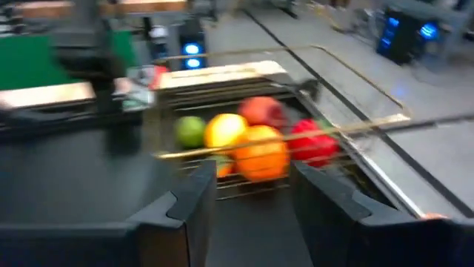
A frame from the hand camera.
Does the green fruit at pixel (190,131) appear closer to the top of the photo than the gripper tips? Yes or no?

Yes

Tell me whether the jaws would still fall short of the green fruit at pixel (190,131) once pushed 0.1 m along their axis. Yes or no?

Yes

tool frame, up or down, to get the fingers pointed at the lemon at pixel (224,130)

Down

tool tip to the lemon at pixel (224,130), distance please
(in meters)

0.24 m

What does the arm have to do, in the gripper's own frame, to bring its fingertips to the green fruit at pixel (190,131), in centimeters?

Left: 8 cm, down: 7 cm, forward: 24 cm

